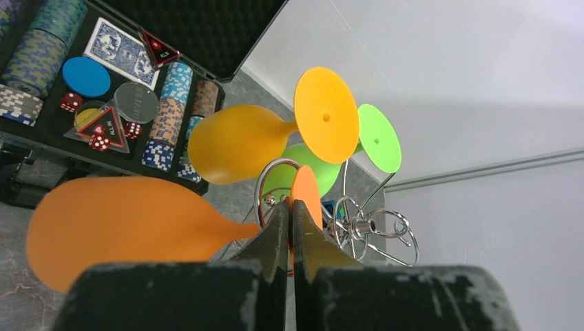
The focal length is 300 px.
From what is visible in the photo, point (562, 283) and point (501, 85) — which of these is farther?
point (562, 283)

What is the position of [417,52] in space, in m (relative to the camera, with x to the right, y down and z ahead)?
(0.255, -0.239, 0.623)

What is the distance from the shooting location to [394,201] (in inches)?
44.93

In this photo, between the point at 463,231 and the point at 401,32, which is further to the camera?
the point at 463,231

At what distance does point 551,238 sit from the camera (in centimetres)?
80.4

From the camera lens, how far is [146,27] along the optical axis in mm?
439

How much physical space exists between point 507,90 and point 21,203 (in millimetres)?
900

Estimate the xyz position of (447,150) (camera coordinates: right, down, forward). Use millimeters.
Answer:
(472, -49, 927)

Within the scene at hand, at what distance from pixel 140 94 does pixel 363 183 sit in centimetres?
76.9

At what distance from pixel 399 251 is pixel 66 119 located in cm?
100.6

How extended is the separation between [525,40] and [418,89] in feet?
0.708

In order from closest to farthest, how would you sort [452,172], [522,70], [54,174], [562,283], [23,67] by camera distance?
[23,67] < [54,174] < [522,70] < [562,283] < [452,172]

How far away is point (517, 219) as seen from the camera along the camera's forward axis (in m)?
0.870

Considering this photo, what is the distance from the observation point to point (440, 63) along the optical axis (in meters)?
0.643

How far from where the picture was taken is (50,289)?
0.336 metres

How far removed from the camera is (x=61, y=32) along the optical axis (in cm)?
34.2

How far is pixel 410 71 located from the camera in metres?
0.670

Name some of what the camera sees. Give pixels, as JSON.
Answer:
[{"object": "orange plastic wine glass", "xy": [124, 228]}, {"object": "silver wire wine glass rack", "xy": [368, 228]}]
